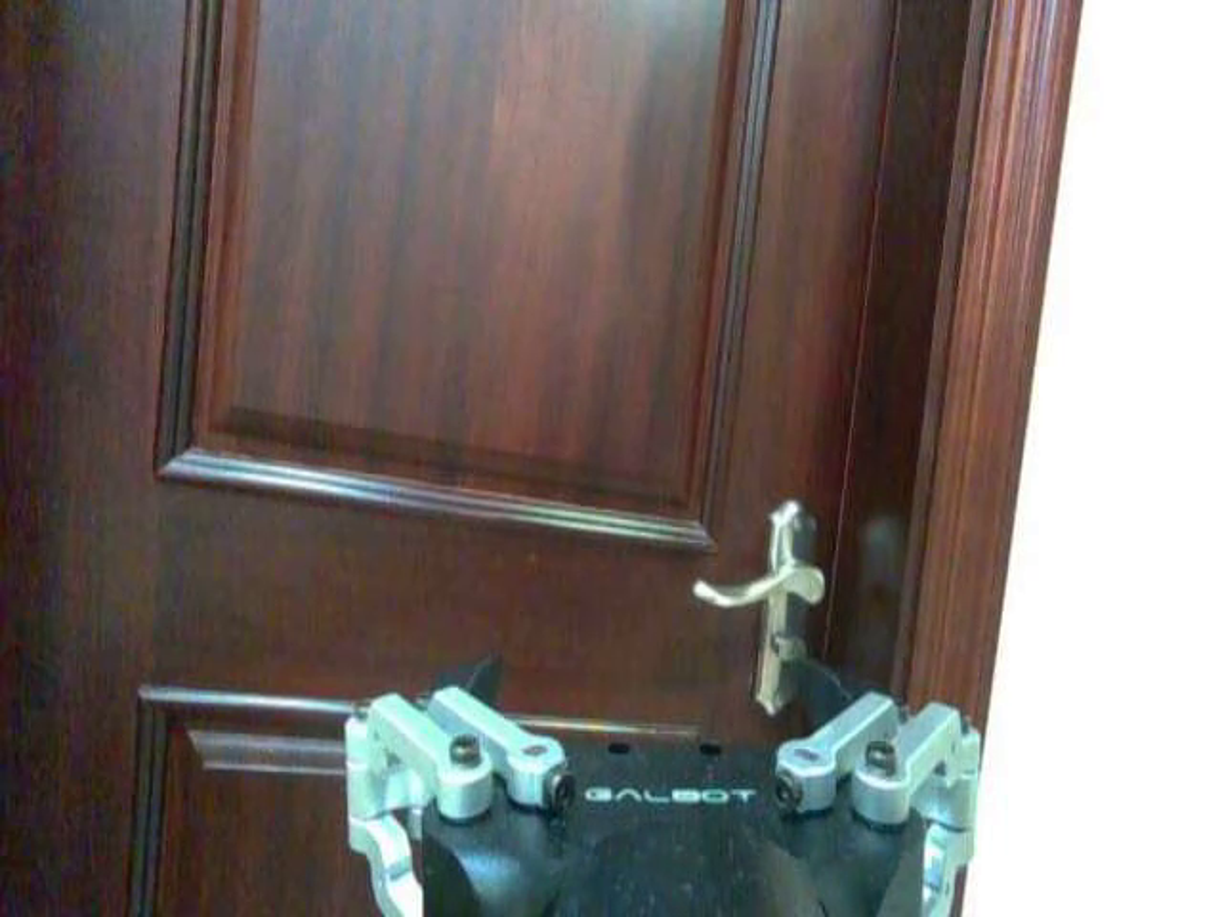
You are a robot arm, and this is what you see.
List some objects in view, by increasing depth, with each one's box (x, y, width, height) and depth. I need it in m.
- brown wooden door: [6, 0, 893, 915]; 0.485 m
- silver door handle: [693, 564, 132, 44]; 0.516 m

